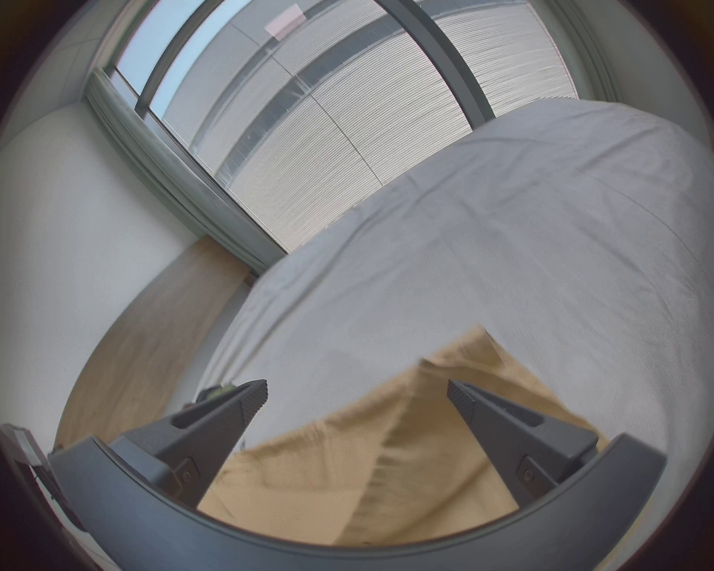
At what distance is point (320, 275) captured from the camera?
0.527 meters

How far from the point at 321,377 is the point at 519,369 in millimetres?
243

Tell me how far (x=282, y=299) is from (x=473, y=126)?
1.169m

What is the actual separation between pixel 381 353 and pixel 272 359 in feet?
0.939

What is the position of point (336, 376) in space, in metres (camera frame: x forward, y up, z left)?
(0.247, -0.124, 0.027)

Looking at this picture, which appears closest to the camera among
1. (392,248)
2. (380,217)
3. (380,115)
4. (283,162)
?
(392,248)

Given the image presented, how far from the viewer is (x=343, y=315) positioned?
0.335 meters

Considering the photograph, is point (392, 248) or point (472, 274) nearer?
point (472, 274)

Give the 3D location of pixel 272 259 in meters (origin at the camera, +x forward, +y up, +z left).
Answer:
(1.162, 0.169, 0.535)

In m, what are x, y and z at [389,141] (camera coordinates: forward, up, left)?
(0.811, 0.713, -0.163)

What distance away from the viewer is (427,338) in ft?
0.657

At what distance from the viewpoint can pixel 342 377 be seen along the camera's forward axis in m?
0.240

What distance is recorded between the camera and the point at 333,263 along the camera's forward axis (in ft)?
1.727

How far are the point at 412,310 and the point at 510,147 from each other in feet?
1.655

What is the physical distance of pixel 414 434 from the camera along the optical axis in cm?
13.2

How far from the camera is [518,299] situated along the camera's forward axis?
0.155 m

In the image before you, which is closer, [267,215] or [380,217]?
[380,217]

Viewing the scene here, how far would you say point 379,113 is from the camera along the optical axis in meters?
0.731

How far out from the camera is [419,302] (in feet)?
0.794

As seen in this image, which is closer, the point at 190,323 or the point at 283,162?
the point at 190,323

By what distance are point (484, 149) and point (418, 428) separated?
0.665 meters

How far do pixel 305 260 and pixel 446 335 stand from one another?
650mm

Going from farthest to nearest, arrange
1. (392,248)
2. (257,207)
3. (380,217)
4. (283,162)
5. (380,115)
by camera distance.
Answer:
(257,207), (283,162), (380,115), (380,217), (392,248)
